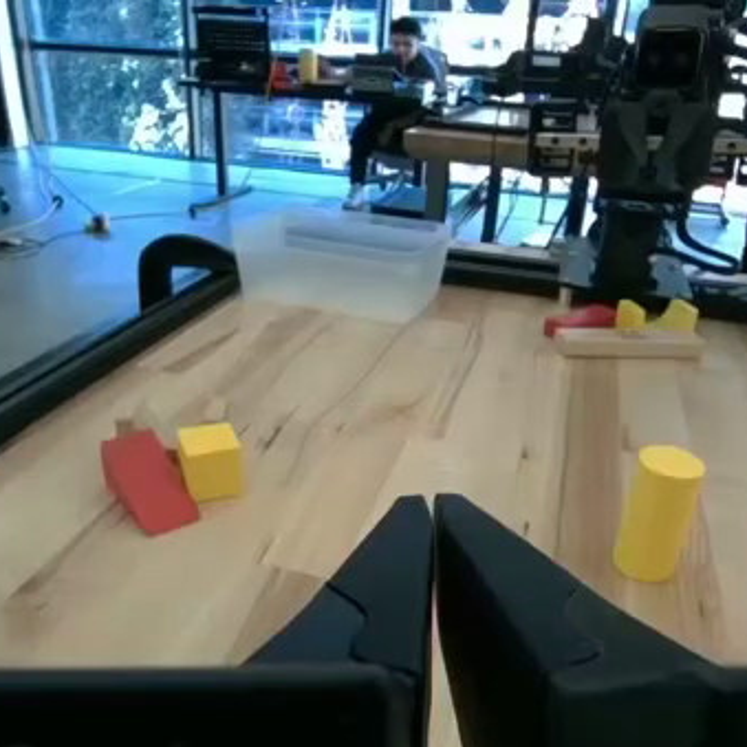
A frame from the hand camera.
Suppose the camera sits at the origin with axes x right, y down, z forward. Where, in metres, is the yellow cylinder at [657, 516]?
(0.135, 0.052, 0.327)
